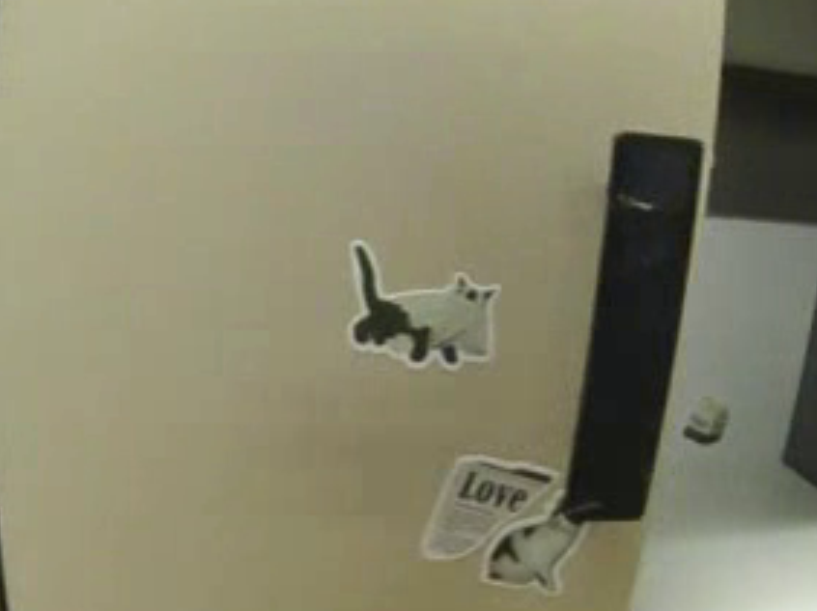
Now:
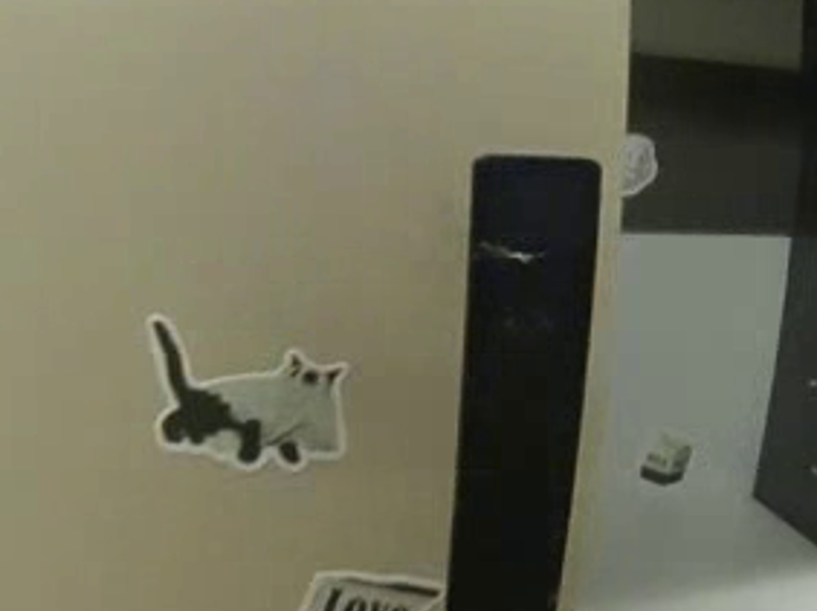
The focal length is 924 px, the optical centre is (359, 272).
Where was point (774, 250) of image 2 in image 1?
[814, 238]
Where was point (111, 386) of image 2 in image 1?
[312, 298]
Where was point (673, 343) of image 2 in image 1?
[728, 317]
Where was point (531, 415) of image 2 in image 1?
[642, 326]
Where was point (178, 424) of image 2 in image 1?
[362, 330]
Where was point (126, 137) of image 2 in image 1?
[342, 104]
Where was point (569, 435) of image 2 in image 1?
[667, 343]
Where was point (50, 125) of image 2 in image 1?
[283, 91]
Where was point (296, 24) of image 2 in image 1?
[476, 26]
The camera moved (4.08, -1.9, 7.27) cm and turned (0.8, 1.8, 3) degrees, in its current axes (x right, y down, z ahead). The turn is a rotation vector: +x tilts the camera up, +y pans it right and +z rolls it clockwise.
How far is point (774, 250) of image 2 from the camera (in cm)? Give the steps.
Match in image 1: (814, 238)
Lens distortion: too large to triangulate
Estimated depth ≈ 56.1 cm
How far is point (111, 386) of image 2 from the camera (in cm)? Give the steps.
Match in image 1: (312, 298)
Lens distortion: too large to triangulate
Estimated depth ≈ 23.7 cm
